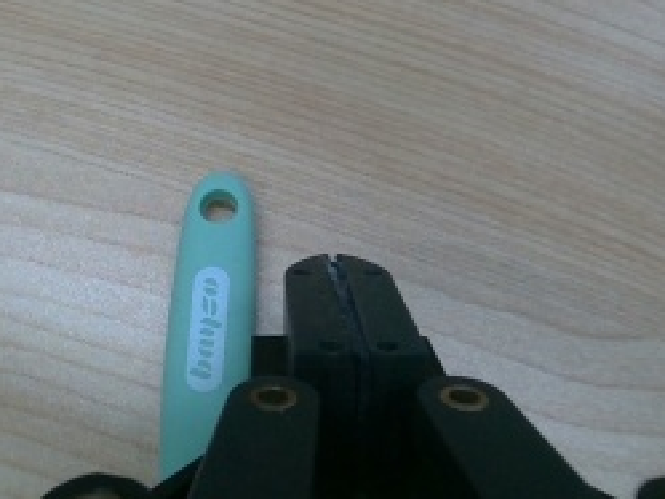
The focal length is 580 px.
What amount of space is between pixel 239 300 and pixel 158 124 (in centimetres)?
4.9

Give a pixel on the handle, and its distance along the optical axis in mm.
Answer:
(209, 318), 111 mm

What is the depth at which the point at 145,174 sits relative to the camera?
0.425 feet

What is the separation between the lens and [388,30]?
0.147 meters

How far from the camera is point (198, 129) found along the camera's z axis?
0.134 metres

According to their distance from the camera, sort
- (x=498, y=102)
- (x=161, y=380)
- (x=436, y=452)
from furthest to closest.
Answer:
1. (x=498, y=102)
2. (x=161, y=380)
3. (x=436, y=452)

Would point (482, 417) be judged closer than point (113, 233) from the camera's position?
Yes

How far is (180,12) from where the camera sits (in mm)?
144

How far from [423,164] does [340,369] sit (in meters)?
0.071

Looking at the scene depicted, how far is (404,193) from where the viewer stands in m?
0.132

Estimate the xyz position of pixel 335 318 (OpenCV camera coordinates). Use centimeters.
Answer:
(0.0, 1.0, 8.4)

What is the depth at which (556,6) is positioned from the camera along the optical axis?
152 mm

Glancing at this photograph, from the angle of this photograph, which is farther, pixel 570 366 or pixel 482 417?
pixel 570 366

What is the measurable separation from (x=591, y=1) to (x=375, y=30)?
0.056m

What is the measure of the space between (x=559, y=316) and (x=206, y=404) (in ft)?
0.246

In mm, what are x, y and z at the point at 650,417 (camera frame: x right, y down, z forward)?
(63, 34, 120)

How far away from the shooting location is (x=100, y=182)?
0.420 ft

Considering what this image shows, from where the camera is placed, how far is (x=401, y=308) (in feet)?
0.285
